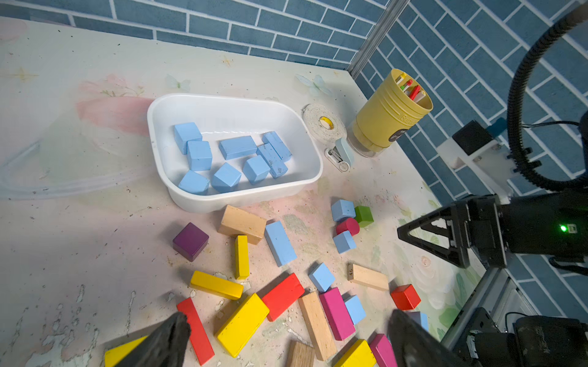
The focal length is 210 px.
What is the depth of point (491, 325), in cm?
42.9
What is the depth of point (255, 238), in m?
0.286
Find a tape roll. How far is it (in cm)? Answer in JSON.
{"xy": [324, 122], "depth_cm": 51.3}
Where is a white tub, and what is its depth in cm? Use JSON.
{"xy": [214, 198], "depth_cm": 24.8}
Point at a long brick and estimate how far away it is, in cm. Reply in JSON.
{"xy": [280, 243], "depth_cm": 30.5}
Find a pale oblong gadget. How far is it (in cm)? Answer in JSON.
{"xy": [341, 154], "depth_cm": 44.0}
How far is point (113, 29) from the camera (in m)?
0.385
